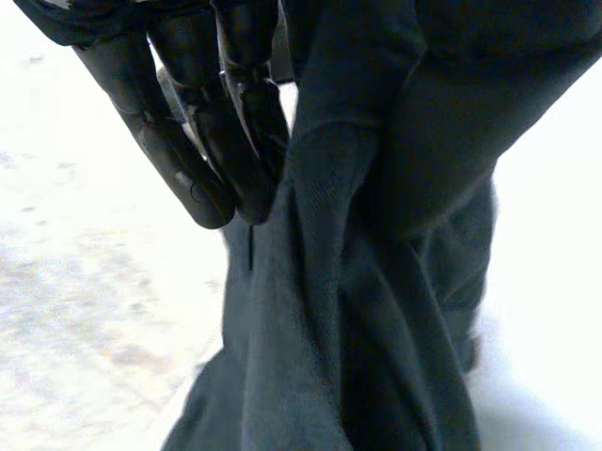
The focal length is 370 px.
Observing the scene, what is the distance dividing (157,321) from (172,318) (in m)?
0.026

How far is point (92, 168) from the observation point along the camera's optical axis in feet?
2.139

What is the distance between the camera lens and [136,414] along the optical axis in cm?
60.1

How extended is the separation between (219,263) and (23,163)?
1.204 ft

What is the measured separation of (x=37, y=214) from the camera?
59.4 centimetres

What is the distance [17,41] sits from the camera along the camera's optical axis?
63.8 cm

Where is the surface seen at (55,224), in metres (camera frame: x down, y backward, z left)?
(-0.008, -0.604, 0.406)

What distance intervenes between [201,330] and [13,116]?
0.483m

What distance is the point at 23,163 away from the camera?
0.600m

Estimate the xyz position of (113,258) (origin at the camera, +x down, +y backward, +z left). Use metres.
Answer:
(0.052, -0.636, 0.327)

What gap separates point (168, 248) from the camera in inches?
27.08

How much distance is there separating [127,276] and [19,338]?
0.172m

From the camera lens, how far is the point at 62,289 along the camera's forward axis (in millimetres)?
589

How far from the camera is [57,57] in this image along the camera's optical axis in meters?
0.665

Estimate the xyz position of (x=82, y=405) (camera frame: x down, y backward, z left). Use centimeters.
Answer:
(27.5, -56.9, 34.1)

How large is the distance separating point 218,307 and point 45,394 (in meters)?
0.293

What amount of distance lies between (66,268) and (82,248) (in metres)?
0.039

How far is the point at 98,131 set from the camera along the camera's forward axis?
0.671 metres
